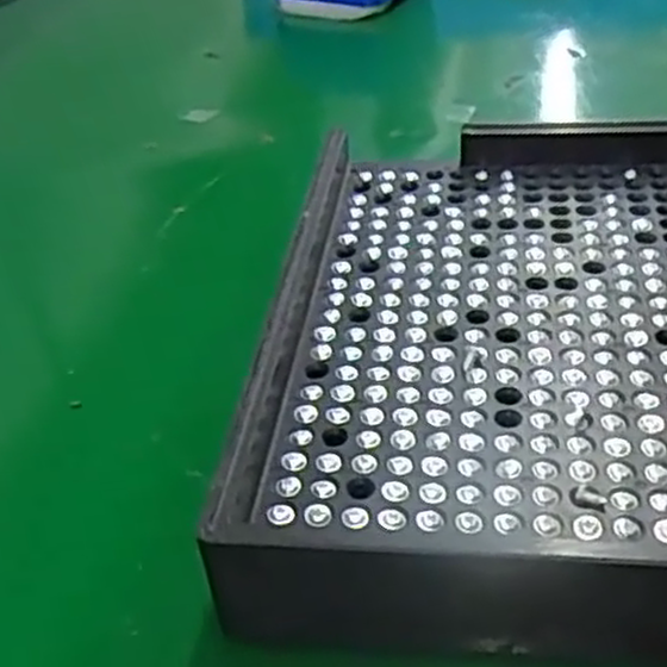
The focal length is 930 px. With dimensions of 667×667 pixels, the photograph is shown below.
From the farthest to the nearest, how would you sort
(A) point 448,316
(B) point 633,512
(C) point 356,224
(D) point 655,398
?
(C) point 356,224 → (A) point 448,316 → (D) point 655,398 → (B) point 633,512

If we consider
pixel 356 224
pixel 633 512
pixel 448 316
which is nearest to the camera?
pixel 633 512

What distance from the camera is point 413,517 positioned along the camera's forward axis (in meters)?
0.15

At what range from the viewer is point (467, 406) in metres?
0.17

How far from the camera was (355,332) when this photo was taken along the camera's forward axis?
0.18 metres

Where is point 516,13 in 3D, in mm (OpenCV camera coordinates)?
(96, -166, 489)

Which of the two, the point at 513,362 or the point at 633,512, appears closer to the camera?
the point at 633,512

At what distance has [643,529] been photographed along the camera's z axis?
0.457 feet

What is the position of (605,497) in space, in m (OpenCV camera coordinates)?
(0.043, 0.026, 0.145)

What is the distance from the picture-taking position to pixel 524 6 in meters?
0.49

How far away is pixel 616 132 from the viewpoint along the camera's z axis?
0.748 ft

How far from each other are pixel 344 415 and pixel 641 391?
5.3 centimetres

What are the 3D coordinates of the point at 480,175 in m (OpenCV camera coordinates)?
(0.037, -0.039, 0.232)

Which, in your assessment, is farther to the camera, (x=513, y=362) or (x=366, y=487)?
(x=513, y=362)

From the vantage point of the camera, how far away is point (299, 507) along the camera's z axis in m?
0.15

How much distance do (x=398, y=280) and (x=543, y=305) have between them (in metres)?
0.03

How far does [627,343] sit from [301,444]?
0.07 metres

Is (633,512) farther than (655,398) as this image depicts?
No

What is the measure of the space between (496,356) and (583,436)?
0.085ft

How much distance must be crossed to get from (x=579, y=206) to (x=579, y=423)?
0.07 metres

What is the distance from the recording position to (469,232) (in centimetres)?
21.2

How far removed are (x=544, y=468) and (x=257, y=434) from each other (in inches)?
1.86

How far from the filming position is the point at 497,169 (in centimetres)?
23.3
